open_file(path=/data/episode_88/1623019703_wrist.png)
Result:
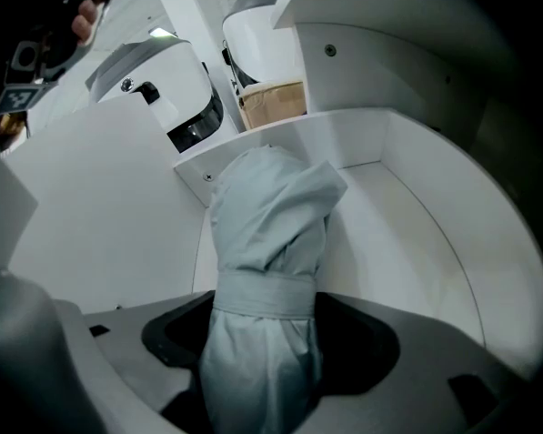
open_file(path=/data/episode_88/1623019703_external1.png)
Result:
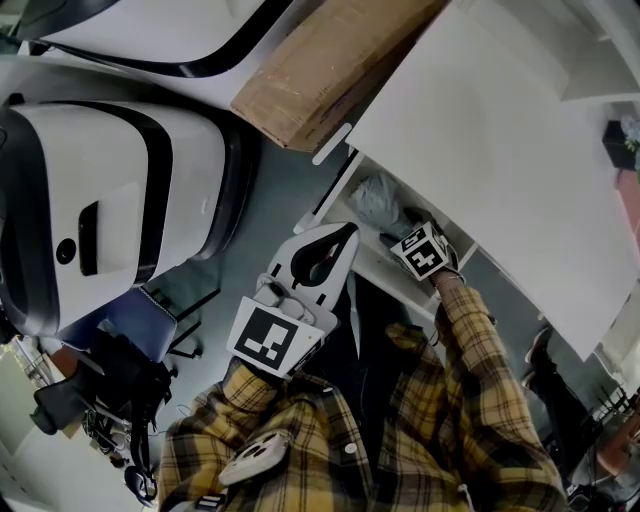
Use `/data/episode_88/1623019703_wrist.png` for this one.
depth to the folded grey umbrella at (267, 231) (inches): 3.3
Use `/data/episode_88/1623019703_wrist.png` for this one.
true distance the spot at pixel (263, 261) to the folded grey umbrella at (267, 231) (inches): 0.7
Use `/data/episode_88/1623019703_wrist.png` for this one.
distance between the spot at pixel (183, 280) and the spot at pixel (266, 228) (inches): 4.6
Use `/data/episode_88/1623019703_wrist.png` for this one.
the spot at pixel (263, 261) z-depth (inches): 3.0
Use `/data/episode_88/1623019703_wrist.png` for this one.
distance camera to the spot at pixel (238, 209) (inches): 3.6
